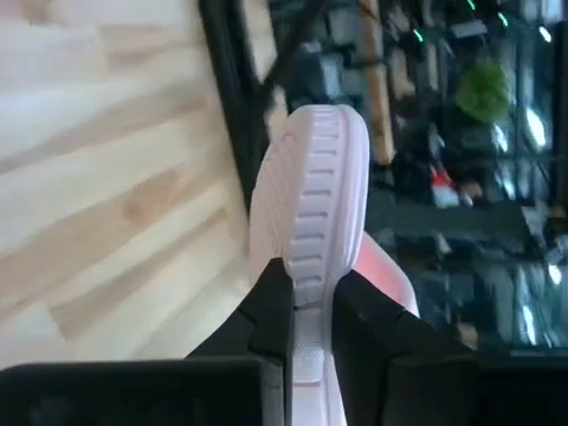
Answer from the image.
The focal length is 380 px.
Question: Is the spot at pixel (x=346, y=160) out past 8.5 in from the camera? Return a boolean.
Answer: false

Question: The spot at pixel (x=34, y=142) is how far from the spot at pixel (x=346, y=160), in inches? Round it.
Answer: 10 in

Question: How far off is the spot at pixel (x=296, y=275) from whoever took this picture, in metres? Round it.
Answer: 0.09 m

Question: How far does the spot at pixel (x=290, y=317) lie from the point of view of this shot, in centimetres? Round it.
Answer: 7 cm

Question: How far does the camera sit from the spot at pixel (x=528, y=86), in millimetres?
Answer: 3664 mm

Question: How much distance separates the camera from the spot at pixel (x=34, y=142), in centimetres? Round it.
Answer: 27 cm

